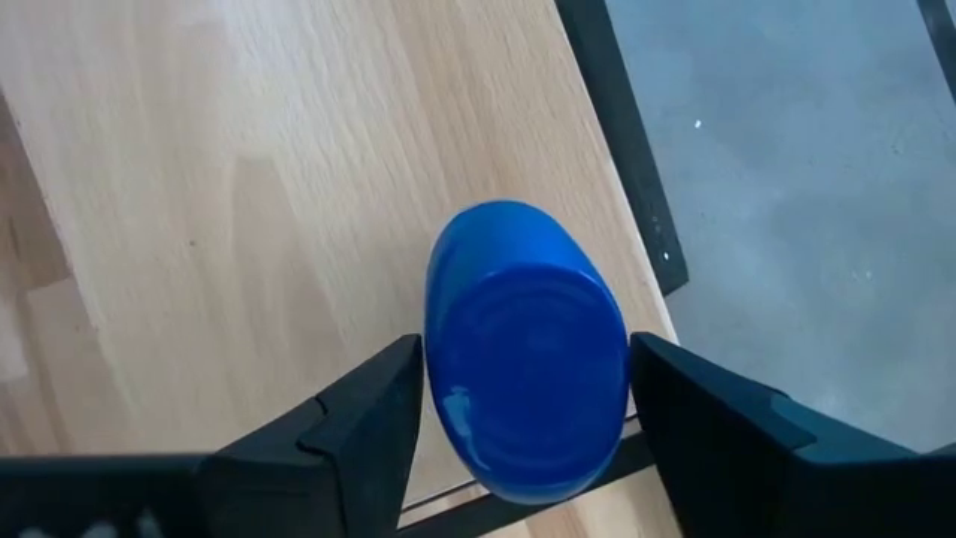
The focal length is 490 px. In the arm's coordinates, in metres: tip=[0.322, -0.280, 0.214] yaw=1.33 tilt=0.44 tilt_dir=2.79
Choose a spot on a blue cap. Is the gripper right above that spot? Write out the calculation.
Blue cap: pixel (526, 335)
Where the gripper would land: (532, 352)
Offset right in the picture ≈ -0.004 m
Offset up in the picture ≈ 0.005 m
Picture right, in the arm's axes = (cos(yaw), sin(yaw)) = (cos(1.33), sin(1.33)) = (0.238, 0.971)
Picture up, in the arm's axes = (-sin(yaw), cos(yaw)) = (-0.971, 0.238)
Move = offset right × picture right + offset up × picture up = -0.004 × (0.238, 0.971) + 0.005 × (-0.971, 0.238) = (-0.006, -0.003) m
Goal = tip + move = (0.322, -0.280) + (-0.006, -0.003) = (0.316, -0.283) m
Length of the move = √((-0.006)² + (-0.003)²) = 0.007 m
Lined up (within 0.02 m)? 0.007 < 0.02, so yes
